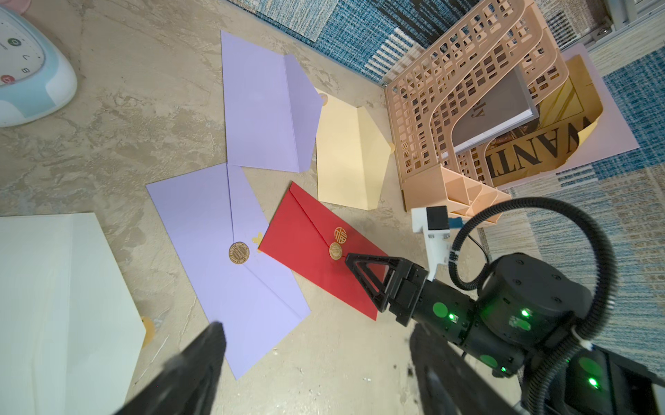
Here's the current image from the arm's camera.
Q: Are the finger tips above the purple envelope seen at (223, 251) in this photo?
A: No.
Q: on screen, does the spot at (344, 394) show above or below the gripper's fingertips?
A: The spot at (344, 394) appears below the gripper's fingertips in the camera image.
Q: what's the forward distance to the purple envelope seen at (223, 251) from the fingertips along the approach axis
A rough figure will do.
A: Around 156 mm forward.
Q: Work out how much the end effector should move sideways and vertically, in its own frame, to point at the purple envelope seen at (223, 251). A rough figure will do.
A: The sideways and vertical offset from the gripper's axis to the purple envelope seen at (223, 251) is 115 mm left and 84 mm down.
